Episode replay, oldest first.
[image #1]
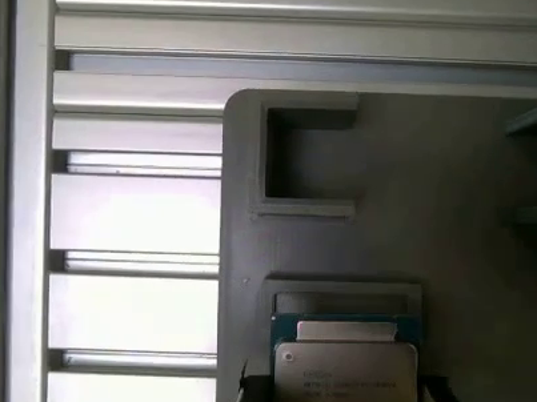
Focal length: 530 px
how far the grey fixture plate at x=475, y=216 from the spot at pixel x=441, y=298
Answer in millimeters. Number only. 34
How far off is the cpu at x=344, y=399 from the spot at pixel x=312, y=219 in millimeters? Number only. 72
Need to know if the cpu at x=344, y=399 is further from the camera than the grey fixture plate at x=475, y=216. no
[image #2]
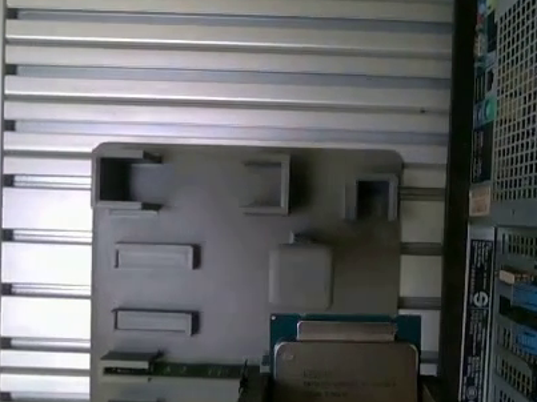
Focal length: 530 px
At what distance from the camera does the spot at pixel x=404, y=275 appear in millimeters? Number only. 371
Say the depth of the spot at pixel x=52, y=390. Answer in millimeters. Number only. 387
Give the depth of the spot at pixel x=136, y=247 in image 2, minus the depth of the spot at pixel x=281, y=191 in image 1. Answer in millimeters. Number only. 167
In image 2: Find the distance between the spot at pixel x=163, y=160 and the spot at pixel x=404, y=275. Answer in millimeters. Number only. 190
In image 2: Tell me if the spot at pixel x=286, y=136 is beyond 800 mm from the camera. no
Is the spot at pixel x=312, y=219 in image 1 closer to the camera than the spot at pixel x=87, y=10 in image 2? yes
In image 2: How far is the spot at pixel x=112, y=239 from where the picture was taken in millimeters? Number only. 378
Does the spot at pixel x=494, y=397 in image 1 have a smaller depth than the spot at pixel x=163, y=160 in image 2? yes
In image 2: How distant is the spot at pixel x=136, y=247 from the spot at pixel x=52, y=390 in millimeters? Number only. 129
